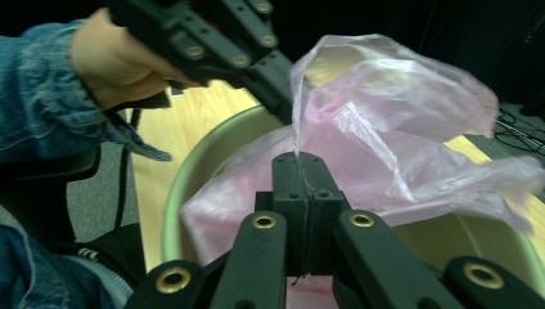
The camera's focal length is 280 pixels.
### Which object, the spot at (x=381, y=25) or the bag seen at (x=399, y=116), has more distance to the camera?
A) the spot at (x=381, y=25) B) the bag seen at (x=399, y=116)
A

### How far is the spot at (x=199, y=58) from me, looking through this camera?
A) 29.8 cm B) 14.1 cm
B

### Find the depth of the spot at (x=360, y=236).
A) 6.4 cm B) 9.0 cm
A

